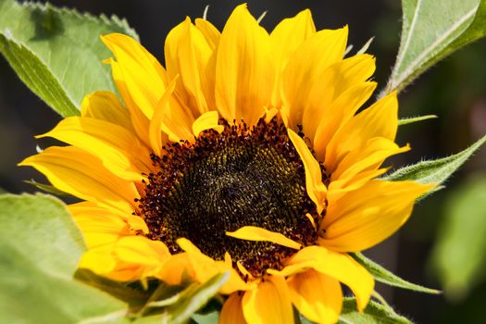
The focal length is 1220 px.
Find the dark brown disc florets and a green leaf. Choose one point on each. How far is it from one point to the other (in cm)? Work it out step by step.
Dark brown disc florets: at (230, 193), depth ~ 52.8 cm
Green leaf: at (435, 168), depth ~ 49.1 cm
Gap in the image plane ~ 8.4 cm
Depth gap = 52.8 - 49.1 = 3.7 cm
Total distance = sqrt(gap in the image plane**2 + depth gap**2) = sqrt(8.4**2 + 3.7**2) = 9.2 cm
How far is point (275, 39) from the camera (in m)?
0.520
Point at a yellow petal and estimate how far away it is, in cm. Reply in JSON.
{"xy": [243, 68], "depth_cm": 53.3}
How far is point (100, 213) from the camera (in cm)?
50.2
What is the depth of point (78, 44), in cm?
59.1
